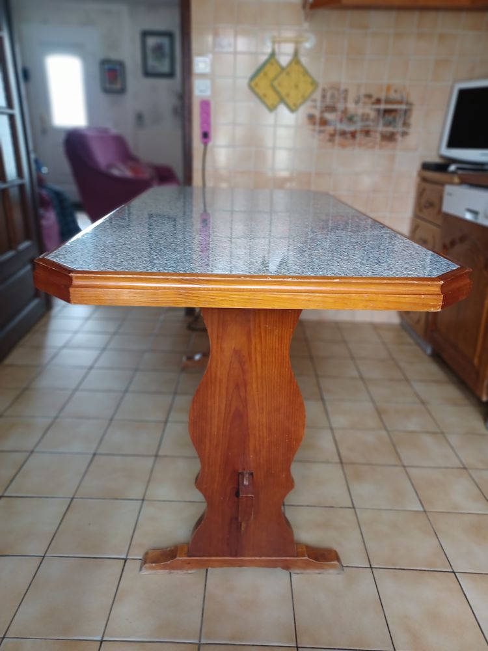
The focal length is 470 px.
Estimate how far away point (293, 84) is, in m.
2.251
